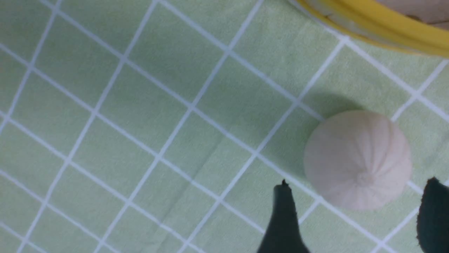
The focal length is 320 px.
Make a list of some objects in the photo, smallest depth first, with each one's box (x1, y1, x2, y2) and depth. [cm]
- yellow container: [296, 0, 449, 58]; 10.8 cm
- pale pink round object: [304, 111, 413, 210]; 14.6 cm

